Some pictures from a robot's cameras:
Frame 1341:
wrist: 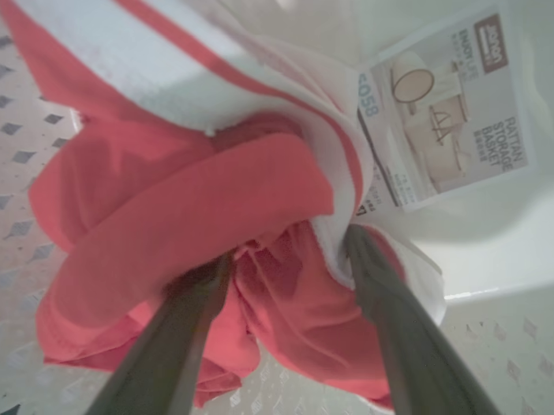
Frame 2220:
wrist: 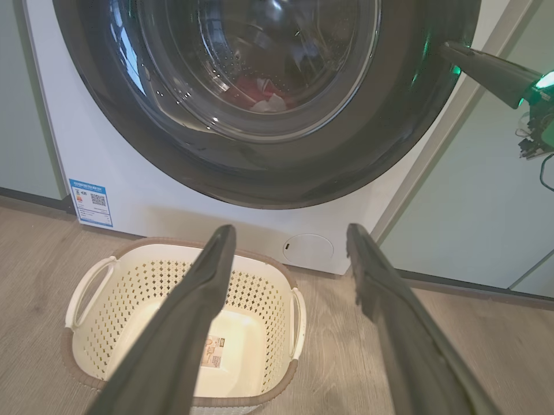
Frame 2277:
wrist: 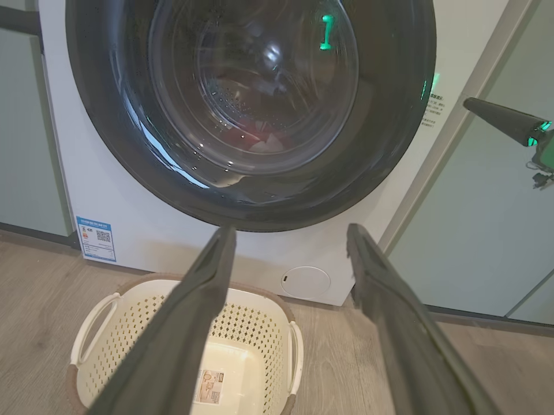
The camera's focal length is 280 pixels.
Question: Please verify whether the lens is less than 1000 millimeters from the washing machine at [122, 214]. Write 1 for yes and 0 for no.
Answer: 1

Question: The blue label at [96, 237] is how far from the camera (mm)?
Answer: 619 millimeters.

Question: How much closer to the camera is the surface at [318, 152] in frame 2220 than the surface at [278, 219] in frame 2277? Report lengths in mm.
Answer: 69 millimeters.

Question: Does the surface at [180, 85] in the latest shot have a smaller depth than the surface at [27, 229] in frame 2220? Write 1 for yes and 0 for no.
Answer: 1

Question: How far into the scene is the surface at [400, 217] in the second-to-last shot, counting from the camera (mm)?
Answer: 556 millimeters.

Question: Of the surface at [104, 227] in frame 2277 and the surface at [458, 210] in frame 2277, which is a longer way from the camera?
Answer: The surface at [104, 227] in frame 2277.

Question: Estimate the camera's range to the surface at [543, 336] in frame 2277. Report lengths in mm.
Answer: 798 millimeters.

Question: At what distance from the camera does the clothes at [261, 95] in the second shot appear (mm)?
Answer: 431 millimeters.

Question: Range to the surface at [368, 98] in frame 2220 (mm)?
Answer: 374 millimeters.

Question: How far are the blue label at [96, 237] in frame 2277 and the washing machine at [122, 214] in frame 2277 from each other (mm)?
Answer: 102 millimeters.

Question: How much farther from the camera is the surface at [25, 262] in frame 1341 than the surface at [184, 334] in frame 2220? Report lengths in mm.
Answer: 67 millimeters.

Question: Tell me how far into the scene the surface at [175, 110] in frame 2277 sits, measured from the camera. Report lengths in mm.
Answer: 463 millimeters.

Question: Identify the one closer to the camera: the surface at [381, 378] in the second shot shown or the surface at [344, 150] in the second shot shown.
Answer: The surface at [344, 150] in the second shot shown.

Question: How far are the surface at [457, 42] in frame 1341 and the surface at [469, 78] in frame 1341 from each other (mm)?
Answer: 12 millimeters.

